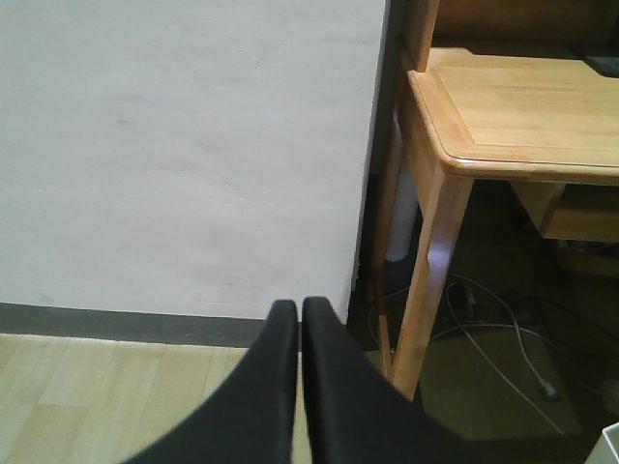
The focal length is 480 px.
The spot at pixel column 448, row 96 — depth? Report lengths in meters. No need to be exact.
0.72 meters
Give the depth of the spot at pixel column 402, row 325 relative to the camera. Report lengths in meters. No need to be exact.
0.80 meters
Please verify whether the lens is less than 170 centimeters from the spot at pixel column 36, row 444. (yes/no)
Yes
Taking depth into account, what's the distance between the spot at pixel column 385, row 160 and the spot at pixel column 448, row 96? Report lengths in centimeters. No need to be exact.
42 centimeters
